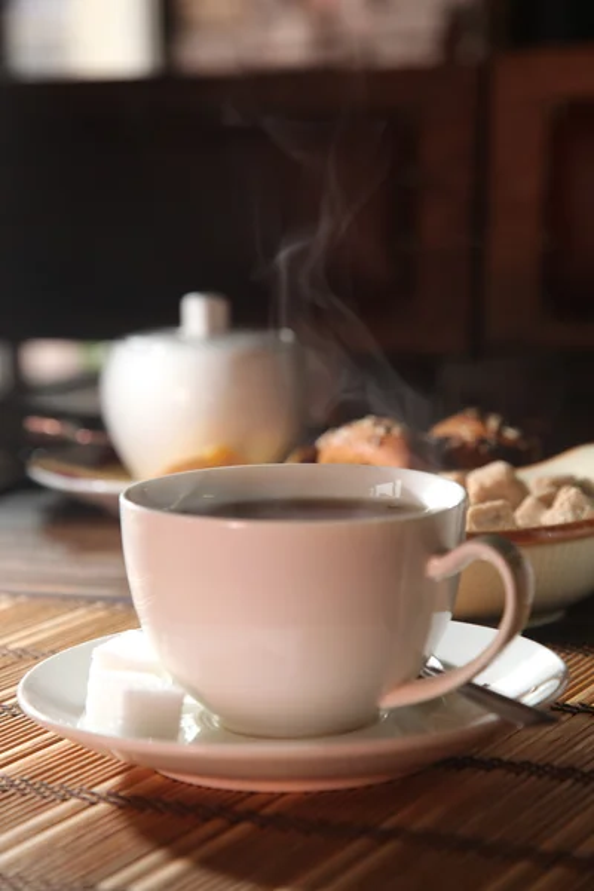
What would a ruler say the white saucer at pixel (303, 756) is, lengthwise? -> Roughly 14.2 cm
What would a ruler say the white cup at pixel (308, 593) is, lengthwise? -> Roughly 11.0 cm
Say the depth of the baked bun at pixel (370, 444). -> Roughly 91.9 cm
what depth is the white cup at pixel (308, 593) at -> Roughly 54.1 cm
Estimate the distance from the camera to the white sugar bowl at pixel (202, 394). -> Roughly 100.9 cm
Width of the white sugar bowl at pixel (202, 394) greater than 4.5 cm? True or false? -> True
